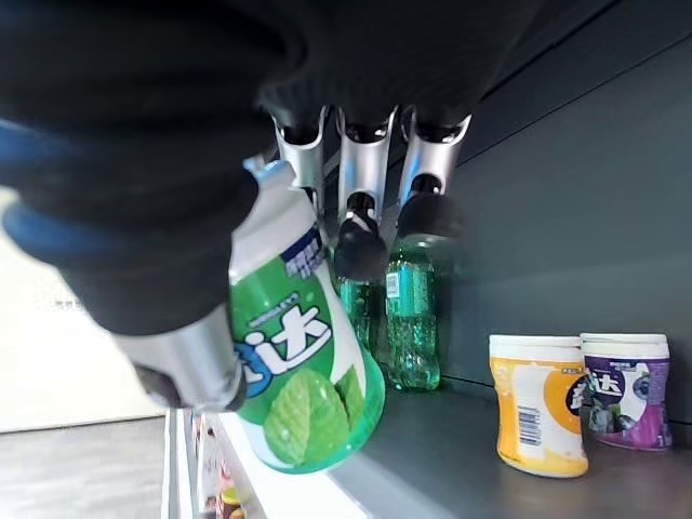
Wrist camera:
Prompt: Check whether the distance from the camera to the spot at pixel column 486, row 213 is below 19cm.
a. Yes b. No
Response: b

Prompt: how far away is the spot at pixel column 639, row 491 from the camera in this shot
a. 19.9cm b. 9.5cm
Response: a

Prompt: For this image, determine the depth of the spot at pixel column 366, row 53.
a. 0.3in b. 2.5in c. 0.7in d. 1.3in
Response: b

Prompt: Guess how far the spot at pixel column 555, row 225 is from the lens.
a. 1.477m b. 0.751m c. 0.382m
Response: c

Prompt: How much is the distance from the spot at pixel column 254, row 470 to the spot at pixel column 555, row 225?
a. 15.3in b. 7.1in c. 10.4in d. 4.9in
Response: a

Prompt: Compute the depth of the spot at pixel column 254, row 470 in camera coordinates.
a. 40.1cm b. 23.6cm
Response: b

